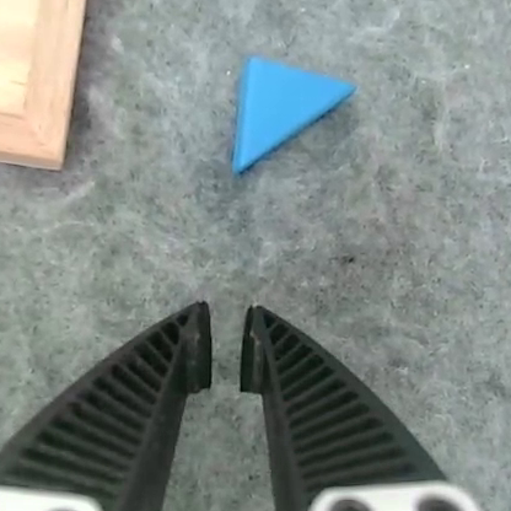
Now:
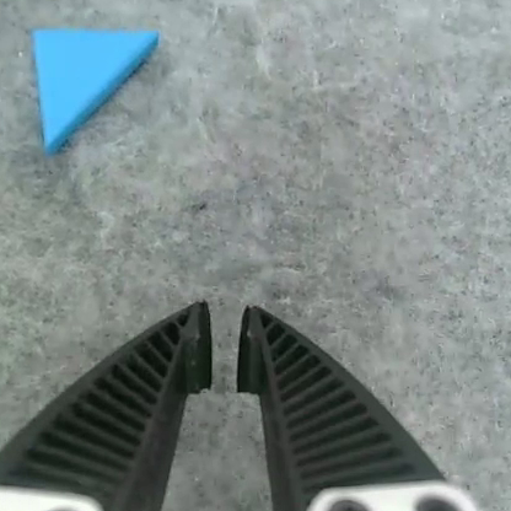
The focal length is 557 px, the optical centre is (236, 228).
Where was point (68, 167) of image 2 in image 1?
[247, 191]
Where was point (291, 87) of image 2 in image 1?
[457, 168]
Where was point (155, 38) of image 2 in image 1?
[351, 91]
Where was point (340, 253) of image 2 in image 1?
[463, 339]
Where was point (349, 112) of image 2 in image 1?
[502, 206]
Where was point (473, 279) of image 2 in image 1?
out of view
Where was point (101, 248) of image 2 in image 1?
[255, 274]
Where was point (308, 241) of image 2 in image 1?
[437, 319]
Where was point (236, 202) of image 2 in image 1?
[382, 263]
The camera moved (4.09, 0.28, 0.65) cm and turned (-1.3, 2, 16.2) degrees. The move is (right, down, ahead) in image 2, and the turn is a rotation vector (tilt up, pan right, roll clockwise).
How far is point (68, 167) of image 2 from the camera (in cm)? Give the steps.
In image 1: (247, 191)
Lens distortion: small
Corrected for the turn = (247, 191) rotated by (1.3, -2, -16.2) degrees = (215, 180)
Parallax in x = 215 - 68 = 147 px
Pixels from centre = 215 - 236 = -21 px
Depth = (focal length · move right - pixels from centre · move ahead) / parallax = (557 · 4.09 - (-21) · 0.65) / 147 = (2278.13 - (-13.65)) / 147 = 2291.78 / 147 = 15.6 cm
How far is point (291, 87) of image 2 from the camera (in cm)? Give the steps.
In image 1: (457, 168)
Lens distortion: small
Corrected for the turn = (457, 168) rotated by (1.3, -2, -16.2) degrees = (409, 100)
Parallax in x = 409 - 291 = 118 px
Pixels from centre = 409 - 236 = 173 px
Depth = (focal length · move right - pixels from centre · move ahead) / parallax = (557 · 4.09 - 173 · 0.65) / 118 = (2278.13 - 112.45) / 118 = 2165.68 / 118 = 18.4 cm
